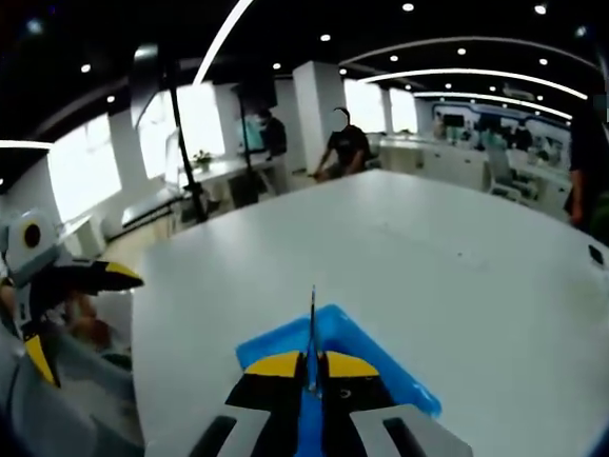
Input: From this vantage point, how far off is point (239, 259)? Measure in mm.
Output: Its depth is about 469 mm.
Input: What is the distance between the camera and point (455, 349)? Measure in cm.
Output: It's roughly 19.6 cm from the lens.
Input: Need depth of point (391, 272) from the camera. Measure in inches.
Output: It's 14.3 in away.
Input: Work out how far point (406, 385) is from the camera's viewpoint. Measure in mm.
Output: That's 140 mm.
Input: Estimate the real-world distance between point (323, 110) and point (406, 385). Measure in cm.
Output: About 404.1 cm apart.
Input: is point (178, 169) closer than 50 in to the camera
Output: Yes
